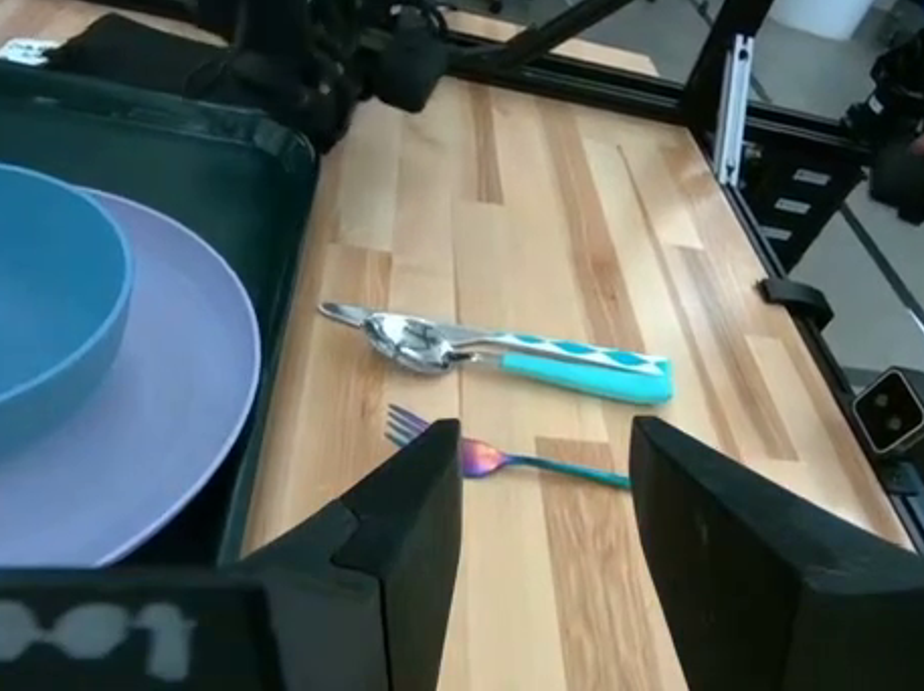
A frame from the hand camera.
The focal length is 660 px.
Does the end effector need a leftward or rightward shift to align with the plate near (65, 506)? Left
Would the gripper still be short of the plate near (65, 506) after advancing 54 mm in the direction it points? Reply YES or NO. YES
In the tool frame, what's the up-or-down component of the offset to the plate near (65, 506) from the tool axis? Down 106 mm
